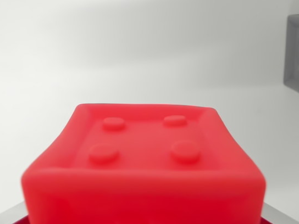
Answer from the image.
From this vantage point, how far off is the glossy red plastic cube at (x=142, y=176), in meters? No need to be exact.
about 0.06 m
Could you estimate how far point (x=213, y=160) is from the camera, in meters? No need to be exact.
about 0.07 m
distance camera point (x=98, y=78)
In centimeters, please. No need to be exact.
about 23 cm
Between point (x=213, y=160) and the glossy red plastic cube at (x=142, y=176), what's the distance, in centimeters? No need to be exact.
about 2 cm
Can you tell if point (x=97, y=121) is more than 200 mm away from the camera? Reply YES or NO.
NO
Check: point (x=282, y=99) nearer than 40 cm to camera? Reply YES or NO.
YES
